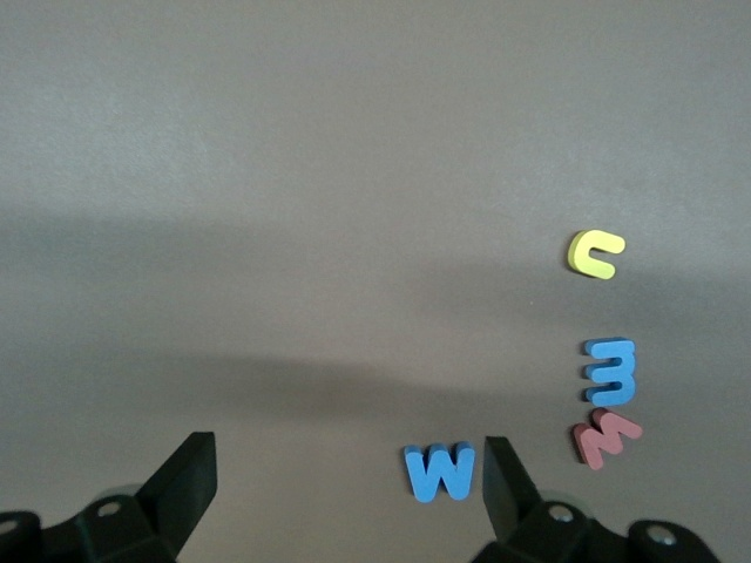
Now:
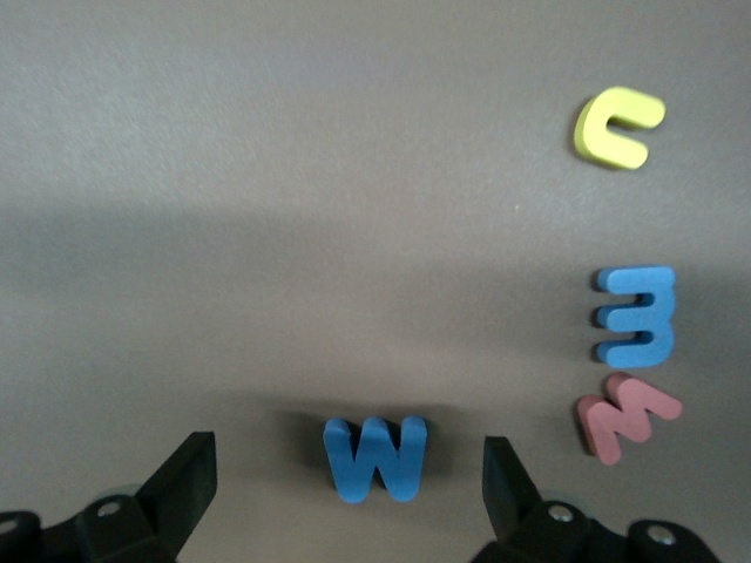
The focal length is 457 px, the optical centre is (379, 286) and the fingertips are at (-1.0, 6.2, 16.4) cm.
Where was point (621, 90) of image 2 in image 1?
[598, 231]
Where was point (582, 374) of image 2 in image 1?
[576, 410]
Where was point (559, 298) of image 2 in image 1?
[558, 358]
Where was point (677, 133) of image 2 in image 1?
[632, 257]
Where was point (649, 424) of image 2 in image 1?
[621, 441]
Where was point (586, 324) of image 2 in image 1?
[577, 376]
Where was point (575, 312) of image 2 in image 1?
[570, 368]
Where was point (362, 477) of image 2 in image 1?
[430, 486]
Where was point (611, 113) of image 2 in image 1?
[592, 245]
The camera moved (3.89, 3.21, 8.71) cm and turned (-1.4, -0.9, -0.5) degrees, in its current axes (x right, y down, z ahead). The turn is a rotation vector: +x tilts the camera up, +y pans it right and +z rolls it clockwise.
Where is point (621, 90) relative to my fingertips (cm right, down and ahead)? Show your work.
Match in image 1: (598, 231)
Lens distortion: small
Without the rotation = (598, 231) rotated by (1.4, 0.9, 0.5) degrees = (608, 221)
Shift in y = 221 - 90 = 131 px
Pixels from centre = 221 - 286 = -65 px
Depth = (focal length · move down - pixels from centre · move ahead) / shift = (457 · 3.21 - (-65) · 8.71) / 131 = (1466.97 - (-566.15)) / 131 = 2033.12 / 131 = 15.5 cm
Right of the camera ≈ 8.3 cm
Down from the camera ≈ -6.8 cm
Offset = (right, down, depth) - fingertips = (8.3, -6.8, 15.5) - (-1.0, 6.2, 16.4) = (9.3, -13.0, -0.9) cm
Between the fingers? no
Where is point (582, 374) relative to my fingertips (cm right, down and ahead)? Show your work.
Match in image 1: (576, 410)
Lens distortion: small
Without the rotation = (576, 410) rotated by (1.4, 0.9, 0.5) degrees = (582, 401)
Shift in y = 401 - 374 = 27 px
Pixels from centre = 401 - 286 = 115 px
Depth = (focal length · move down - pixels from centre · move ahead) / shift = (457 · 3.21 - 115 · 8.71) / 27 = (1466.97 - 1001.65) / 27 = 465.32 / 27 = 17.2 cm
Right of the camera = (x - centre x) · depth / focal length = (582 - 379) · 17.2 / 457 = 7.6 cm
Down from the camera = (y - centre y) · depth / focal length = (374 - 286) · 17.2 / 457 = 3.3 cm
Offset = (right, down, depth) - fingertips = (7.6, 3.3, 17.2) - (-1.0, 6.2, 16.4) = (8.6, -2.9, 0.8) cm
Between the fingers? no
